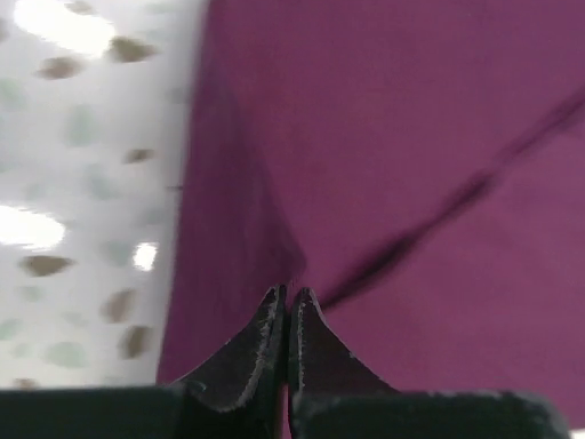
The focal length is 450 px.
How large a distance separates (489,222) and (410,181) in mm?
73

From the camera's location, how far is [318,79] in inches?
9.22

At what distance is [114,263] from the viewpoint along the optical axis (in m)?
0.225

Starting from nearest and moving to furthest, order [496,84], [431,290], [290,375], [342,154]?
1. [290,375]
2. [342,154]
3. [496,84]
4. [431,290]

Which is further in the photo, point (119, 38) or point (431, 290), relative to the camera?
point (431, 290)

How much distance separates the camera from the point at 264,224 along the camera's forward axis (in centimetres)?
22.8

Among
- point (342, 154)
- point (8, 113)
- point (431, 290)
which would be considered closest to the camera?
point (8, 113)

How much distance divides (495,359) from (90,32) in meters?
0.343

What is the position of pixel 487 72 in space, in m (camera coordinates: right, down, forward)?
(0.121, -0.091, 0.268)

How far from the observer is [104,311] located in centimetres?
23.0

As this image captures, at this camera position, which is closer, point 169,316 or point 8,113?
point 8,113

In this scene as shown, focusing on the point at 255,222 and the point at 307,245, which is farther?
the point at 307,245

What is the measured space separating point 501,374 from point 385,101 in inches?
9.55

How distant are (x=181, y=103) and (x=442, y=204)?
0.171m

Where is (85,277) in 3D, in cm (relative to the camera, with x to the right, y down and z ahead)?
(-10.1, 2.8, 22.2)

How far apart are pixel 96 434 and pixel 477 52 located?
286 mm

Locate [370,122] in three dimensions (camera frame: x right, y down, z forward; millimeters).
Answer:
(45, -55, 252)

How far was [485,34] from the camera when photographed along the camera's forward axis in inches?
10.23

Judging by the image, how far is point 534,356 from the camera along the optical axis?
35.5cm

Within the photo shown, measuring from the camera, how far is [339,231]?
264 millimetres

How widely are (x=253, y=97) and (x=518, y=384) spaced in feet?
1.036

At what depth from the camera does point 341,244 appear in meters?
0.266

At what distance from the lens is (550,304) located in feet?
1.130
